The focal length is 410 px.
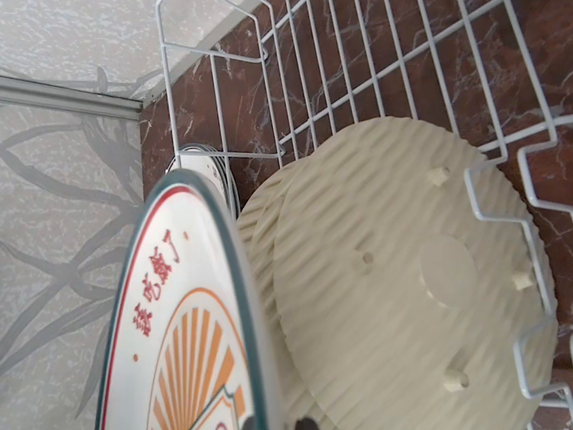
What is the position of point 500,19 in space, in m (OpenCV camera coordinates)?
(0.146, -0.125, 0.278)

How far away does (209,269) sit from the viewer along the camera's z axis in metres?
0.149

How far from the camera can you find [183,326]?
170mm

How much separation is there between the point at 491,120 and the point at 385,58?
0.106 m

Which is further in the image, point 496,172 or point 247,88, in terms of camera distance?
point 247,88

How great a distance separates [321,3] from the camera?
405 millimetres

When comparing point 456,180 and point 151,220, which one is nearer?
point 151,220

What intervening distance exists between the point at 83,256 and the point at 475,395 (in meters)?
0.701

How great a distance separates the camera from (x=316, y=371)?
0.188 metres

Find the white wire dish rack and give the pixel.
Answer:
(336, 25)

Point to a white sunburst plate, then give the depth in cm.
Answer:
(186, 370), 16.6 cm

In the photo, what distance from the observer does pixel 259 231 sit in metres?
0.226

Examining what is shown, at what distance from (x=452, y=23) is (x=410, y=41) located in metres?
0.035

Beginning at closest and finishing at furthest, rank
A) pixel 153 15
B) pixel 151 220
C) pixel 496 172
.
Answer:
pixel 151 220
pixel 496 172
pixel 153 15

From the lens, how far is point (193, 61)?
61.4cm

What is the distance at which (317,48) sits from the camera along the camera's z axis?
405mm

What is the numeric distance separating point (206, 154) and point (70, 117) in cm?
39.5

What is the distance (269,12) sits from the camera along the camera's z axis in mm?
466

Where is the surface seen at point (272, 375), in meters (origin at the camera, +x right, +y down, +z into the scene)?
(-0.003, 0.028, 0.077)
